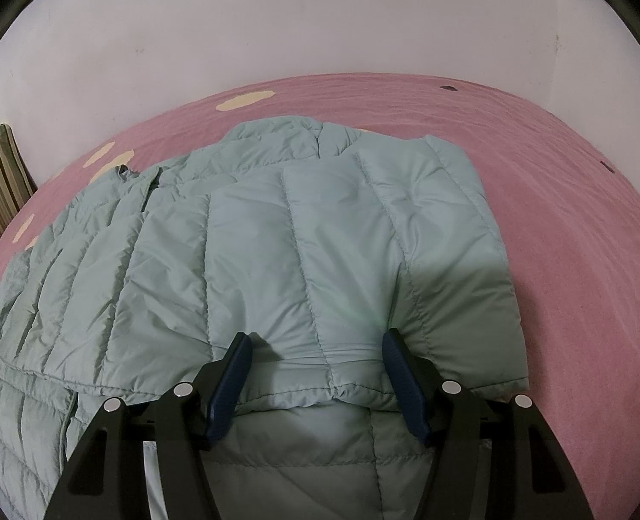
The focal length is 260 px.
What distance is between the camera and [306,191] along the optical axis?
0.167m

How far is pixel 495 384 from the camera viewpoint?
0.086 meters

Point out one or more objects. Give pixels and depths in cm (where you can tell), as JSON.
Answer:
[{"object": "pink bed cover", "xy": [571, 242]}, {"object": "pale blue-green quilted puffer jacket", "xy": [271, 250], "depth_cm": 13.8}, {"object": "pale wall", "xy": [271, 36]}]

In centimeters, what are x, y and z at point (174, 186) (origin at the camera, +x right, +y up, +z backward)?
(-12.8, 6.7, -20.1)

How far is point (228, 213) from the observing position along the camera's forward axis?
161mm

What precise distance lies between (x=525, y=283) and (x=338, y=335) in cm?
12.0

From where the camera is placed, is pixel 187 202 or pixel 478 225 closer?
pixel 478 225

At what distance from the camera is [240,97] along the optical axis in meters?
0.426

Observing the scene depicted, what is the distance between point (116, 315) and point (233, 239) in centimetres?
8.5

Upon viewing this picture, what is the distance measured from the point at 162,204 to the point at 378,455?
0.218 meters

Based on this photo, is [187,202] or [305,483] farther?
[187,202]

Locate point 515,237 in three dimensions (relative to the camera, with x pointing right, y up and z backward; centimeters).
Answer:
(13.8, 1.8, -14.8)

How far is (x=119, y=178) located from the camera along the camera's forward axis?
23.1 cm

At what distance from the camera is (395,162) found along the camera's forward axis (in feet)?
0.598

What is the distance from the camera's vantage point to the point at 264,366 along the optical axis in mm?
106

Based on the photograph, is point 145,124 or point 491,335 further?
point 145,124

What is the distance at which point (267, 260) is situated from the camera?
13.5 centimetres

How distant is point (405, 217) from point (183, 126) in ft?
1.371
